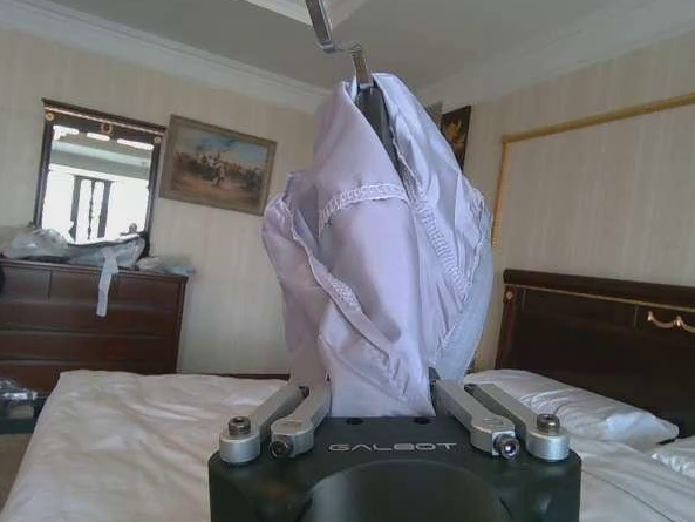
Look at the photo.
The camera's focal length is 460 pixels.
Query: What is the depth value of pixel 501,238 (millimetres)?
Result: roughly 2782 mm
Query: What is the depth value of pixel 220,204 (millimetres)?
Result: roughly 3637 mm
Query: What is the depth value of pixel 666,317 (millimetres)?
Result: roughly 1847 mm
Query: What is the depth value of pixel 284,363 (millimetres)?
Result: roughly 3951 mm
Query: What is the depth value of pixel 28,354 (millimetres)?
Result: roughly 2702 mm
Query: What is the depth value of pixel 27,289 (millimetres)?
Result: roughly 2686 mm
